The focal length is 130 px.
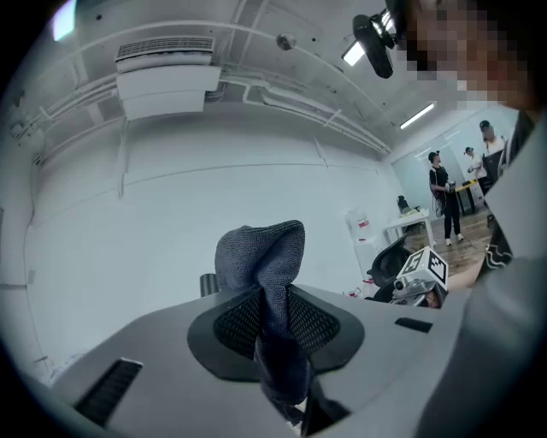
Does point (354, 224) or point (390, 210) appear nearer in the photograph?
point (354, 224)

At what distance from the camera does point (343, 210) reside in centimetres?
174.6

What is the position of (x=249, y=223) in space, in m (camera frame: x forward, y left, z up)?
(1.133, 0.207, -0.034)

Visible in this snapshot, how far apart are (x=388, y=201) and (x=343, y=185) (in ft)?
6.976

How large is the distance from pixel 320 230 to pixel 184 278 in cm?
140.4

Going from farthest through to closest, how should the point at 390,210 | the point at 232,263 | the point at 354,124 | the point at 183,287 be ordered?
the point at 390,210, the point at 354,124, the point at 183,287, the point at 232,263

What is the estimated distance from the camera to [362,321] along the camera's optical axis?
0.046m

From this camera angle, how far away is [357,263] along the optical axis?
1.569m

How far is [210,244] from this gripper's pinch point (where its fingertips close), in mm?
986

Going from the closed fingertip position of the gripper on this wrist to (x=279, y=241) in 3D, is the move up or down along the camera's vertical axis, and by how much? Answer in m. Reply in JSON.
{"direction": "up", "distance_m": 0.036}

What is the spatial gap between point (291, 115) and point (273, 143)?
1.114 metres

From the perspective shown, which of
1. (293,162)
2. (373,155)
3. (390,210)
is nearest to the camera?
(293,162)

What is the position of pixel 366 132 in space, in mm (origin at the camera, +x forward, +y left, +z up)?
(2101, -2032, 1904)

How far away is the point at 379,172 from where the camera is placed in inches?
121.65

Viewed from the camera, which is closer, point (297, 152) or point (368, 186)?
point (297, 152)

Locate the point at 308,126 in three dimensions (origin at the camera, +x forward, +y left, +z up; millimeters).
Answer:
(2124, -691, 1816)

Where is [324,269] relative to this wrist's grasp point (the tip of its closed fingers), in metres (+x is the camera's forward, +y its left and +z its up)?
(1.196, -0.561, -0.487)

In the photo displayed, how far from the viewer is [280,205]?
132.8 centimetres

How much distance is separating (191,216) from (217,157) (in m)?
0.667

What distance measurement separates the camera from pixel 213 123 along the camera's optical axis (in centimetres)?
131.5

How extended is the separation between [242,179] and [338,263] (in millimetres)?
1446

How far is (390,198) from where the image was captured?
2906mm

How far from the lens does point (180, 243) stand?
0.861 metres

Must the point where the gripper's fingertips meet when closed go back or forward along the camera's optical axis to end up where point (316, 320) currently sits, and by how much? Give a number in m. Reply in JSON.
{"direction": "back", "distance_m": 0.045}

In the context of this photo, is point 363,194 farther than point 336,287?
Yes

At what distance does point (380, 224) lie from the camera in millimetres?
2178

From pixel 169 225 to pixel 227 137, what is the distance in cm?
116.3
